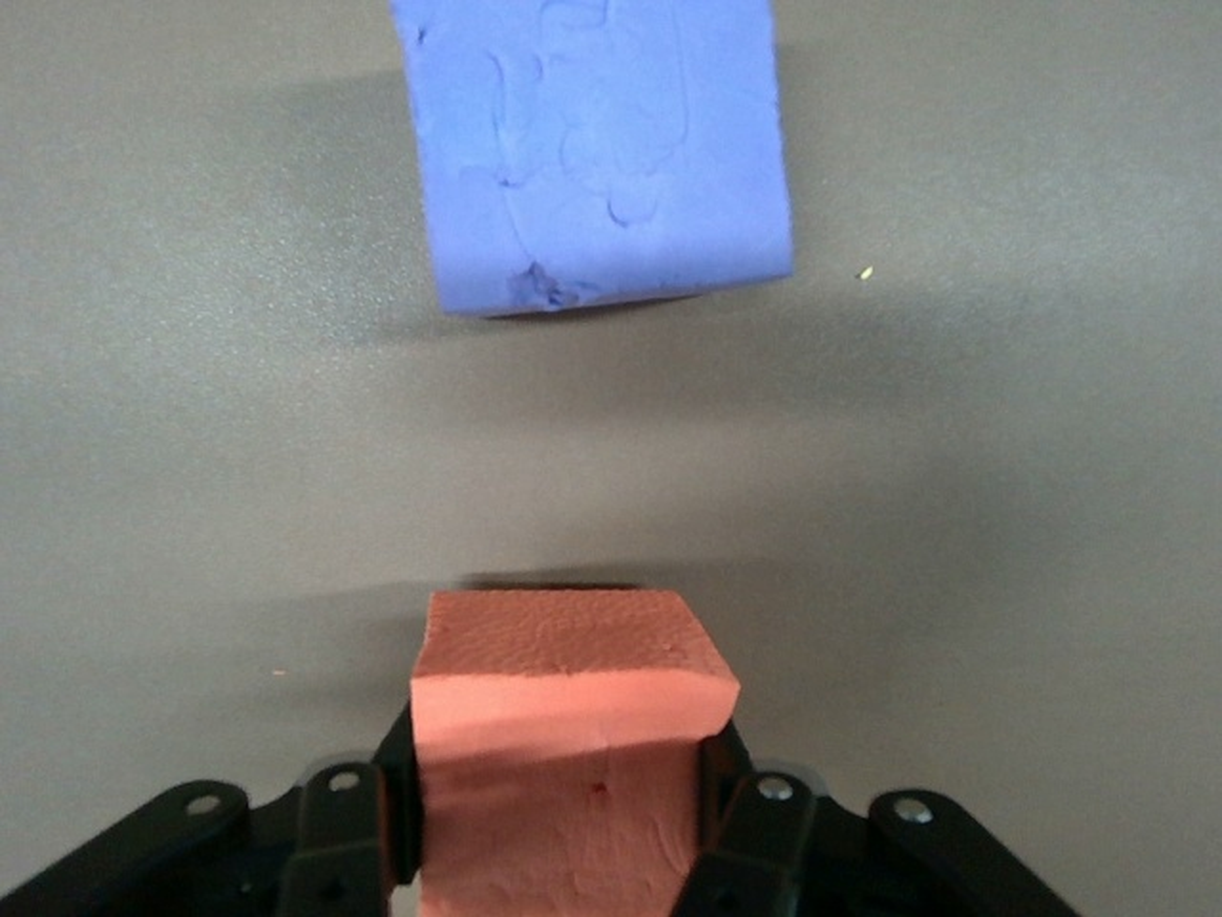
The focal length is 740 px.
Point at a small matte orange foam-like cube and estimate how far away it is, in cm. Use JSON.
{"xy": [566, 705], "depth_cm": 12.8}
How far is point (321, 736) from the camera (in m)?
0.198
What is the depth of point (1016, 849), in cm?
22.3
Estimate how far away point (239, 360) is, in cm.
17.9
